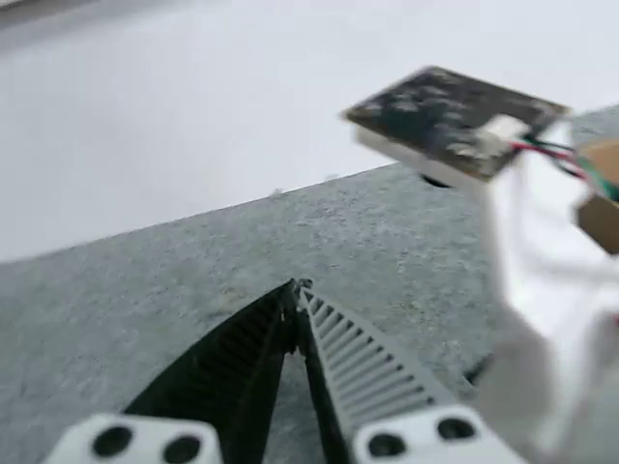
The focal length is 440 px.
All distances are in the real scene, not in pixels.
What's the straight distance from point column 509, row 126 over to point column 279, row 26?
13 inches

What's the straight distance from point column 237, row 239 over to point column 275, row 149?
4 inches

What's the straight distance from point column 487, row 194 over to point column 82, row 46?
16 inches

